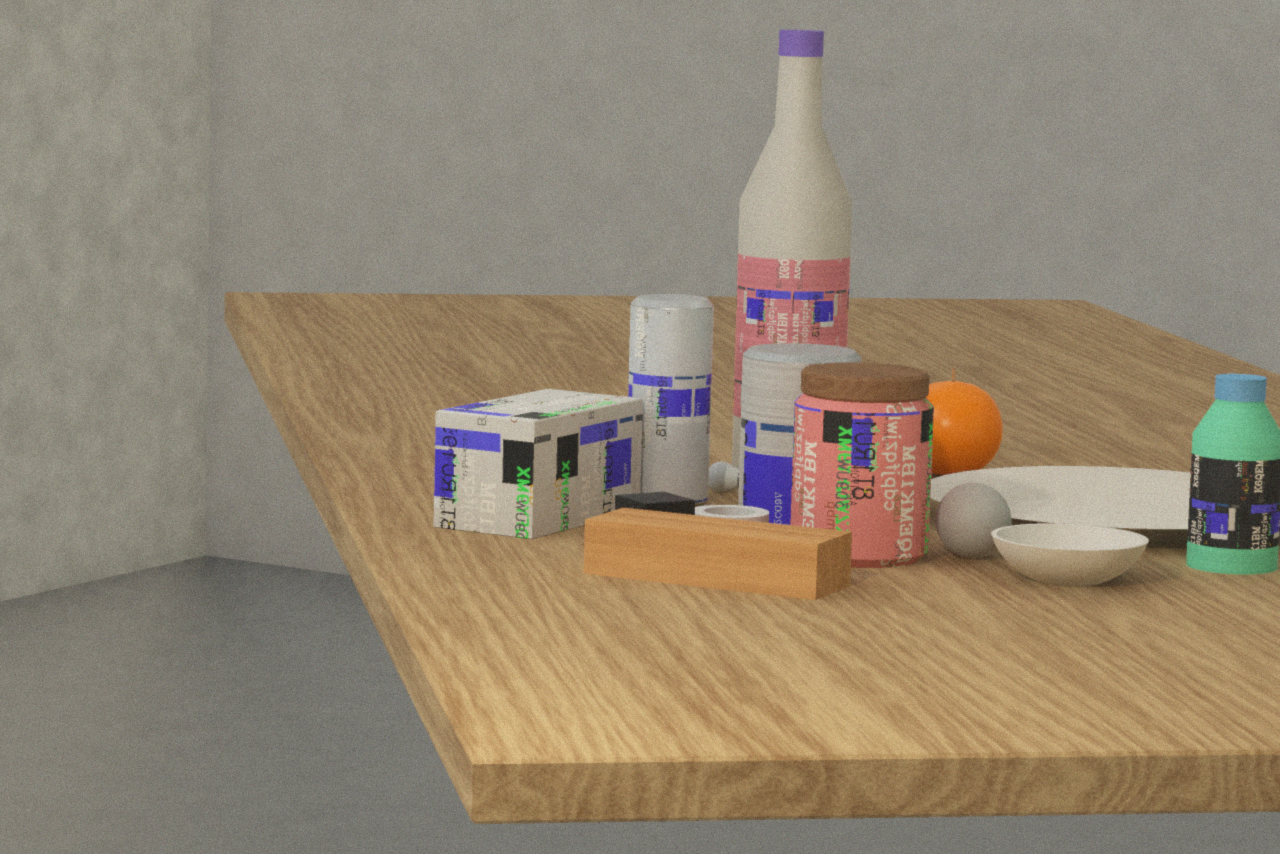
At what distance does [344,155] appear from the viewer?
5.907 m

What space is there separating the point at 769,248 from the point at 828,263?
41 millimetres

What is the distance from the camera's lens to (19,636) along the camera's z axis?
17.802 feet

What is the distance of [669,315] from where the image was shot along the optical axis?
7.625 feet

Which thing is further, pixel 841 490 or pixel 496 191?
pixel 496 191

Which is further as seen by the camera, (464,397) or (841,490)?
(464,397)

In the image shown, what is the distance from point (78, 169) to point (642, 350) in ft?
11.641

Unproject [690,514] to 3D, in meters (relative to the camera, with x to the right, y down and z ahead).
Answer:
(0.030, 0.052, 2.174)

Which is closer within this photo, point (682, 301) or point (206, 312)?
point (682, 301)

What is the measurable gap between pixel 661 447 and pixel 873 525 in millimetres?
227

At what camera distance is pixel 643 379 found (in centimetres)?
233.6

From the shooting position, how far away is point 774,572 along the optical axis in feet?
6.770

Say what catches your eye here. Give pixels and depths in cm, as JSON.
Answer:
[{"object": "bulb", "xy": [723, 477], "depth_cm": 241.1}, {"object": "box", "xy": [535, 461], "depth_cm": 222.0}]

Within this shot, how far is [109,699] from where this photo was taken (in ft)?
16.466

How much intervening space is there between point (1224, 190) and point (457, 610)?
3.318 meters

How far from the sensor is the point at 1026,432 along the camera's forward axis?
2747 millimetres

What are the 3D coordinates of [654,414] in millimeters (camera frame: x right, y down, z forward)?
(9, -8, 2335)

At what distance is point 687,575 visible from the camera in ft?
6.849
